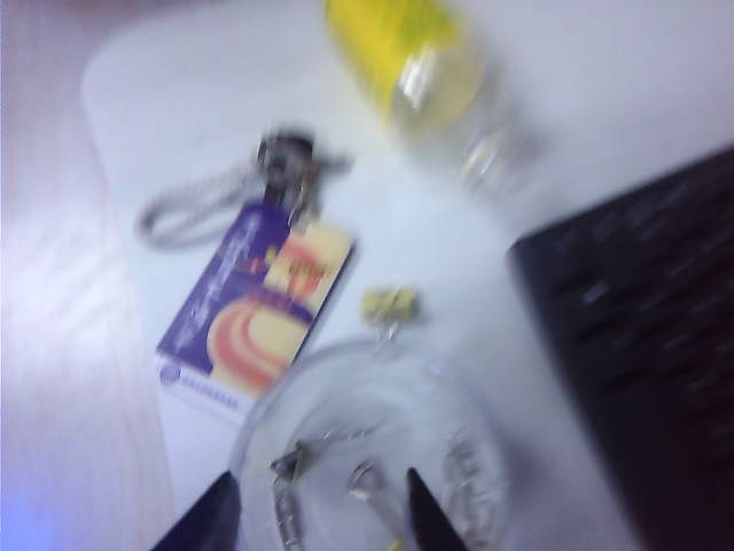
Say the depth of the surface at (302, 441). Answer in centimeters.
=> roughly 25.1 cm
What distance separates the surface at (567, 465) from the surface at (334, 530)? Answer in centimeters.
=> roughly 10.8 cm
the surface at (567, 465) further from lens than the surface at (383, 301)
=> no
